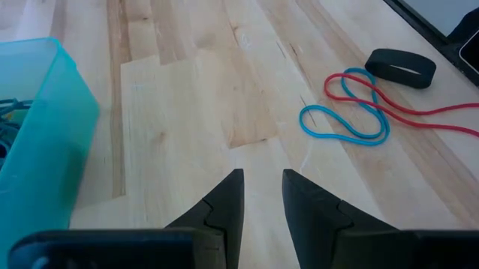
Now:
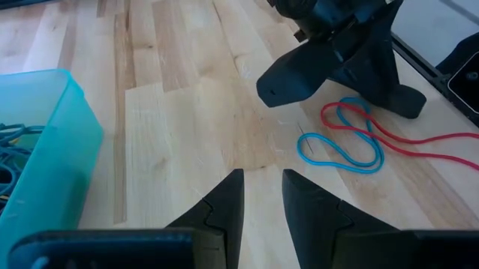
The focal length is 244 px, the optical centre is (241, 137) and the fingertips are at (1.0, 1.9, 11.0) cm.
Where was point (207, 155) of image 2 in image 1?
[206, 129]
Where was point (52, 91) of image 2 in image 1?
[41, 61]
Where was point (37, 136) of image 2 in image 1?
[26, 111]
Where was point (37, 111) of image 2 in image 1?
[28, 84]
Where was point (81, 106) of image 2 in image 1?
[73, 80]
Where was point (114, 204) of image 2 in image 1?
[112, 178]
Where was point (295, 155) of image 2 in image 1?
[297, 128]
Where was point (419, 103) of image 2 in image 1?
[428, 74]
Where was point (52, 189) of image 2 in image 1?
[47, 163]
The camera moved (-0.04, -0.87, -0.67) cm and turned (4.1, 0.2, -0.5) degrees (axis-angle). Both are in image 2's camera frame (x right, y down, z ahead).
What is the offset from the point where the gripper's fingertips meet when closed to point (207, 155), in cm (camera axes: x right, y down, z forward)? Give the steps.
Same point in image 1: (206, 129)
Lens distortion: small
Without the rotation = (206, 129) rotated by (-4.1, -0.2, 0.5) degrees = (205, 146)
Parallax in y = 146 - 155 = -9 px, too small to triangulate
Depth by eye ≈ 22.2 cm
Right of the camera = (x - centre x) · depth / focal length = (207 - 241) · 22.2 / 244 = -3.1 cm
Down from the camera = (y - centre y) · depth / focal length = (155 - 137) · 22.2 / 244 = 1.6 cm
Offset = (right, down, depth) - fingertips = (-3.1, 1.6, 22.2) - (1.0, 1.9, 11.0) = (-4.1, -0.3, 11.2) cm
Between the fingers? no
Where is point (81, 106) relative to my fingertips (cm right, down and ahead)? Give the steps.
Same point in image 1: (73, 80)
Lens distortion: small
Without the rotation = (73, 80) rotated by (-4.1, -0.2, 0.5) degrees = (75, 97)
Parallax in y = 97 - 106 = -9 px, too small to triangulate
Depth by eye ≈ 20.6 cm
Right of the camera ≈ -13.7 cm
Down from the camera ≈ -2.6 cm
Offset = (right, down, depth) - fingertips = (-13.7, -2.6, 20.6) - (1.0, 1.9, 11.0) = (-14.7, -4.5, 9.6) cm
Between the fingers? no
